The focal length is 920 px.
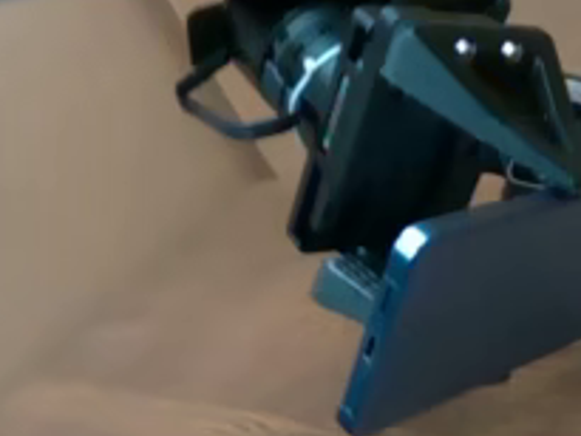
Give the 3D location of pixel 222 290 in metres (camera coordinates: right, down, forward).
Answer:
(-0.064, 0.070, 0.888)

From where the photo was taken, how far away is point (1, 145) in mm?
1052

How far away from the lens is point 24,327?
1041mm

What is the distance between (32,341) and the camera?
1.045 metres

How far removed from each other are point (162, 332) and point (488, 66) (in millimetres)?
630

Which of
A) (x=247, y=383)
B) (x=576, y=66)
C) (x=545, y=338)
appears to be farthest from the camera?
(x=576, y=66)

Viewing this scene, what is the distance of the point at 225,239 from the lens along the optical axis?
3.432ft

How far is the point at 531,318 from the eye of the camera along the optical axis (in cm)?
30.4

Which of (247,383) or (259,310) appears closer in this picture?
(247,383)

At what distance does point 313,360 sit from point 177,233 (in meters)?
0.553

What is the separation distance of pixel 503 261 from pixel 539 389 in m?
0.211

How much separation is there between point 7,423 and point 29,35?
45.0 centimetres

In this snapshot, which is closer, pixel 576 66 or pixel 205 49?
pixel 205 49

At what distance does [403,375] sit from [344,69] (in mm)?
124

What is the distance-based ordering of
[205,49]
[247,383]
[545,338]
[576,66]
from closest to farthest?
[545,338] < [205,49] < [247,383] < [576,66]

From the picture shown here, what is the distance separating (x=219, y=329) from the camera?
798 millimetres

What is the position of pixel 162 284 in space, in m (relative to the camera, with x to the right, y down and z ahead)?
(-0.140, 0.075, 1.027)

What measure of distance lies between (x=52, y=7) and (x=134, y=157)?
0.199 meters

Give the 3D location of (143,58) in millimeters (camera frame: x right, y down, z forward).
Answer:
(-181, -198, 1162)

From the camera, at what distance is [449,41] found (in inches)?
11.82

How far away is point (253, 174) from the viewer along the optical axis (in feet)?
3.989

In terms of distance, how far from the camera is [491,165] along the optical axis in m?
0.355
